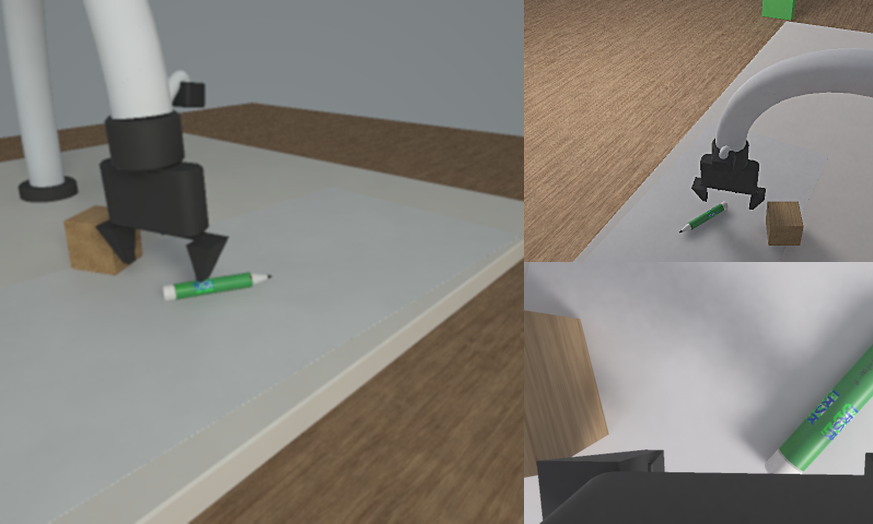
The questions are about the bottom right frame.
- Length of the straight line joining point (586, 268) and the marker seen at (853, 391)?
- 13.7 cm
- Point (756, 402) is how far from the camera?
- 17.6 cm
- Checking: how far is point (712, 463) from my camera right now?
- 18.3 cm
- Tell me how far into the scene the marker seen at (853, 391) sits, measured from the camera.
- 15.2 cm
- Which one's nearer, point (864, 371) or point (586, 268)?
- point (864, 371)
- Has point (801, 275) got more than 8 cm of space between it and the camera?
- yes
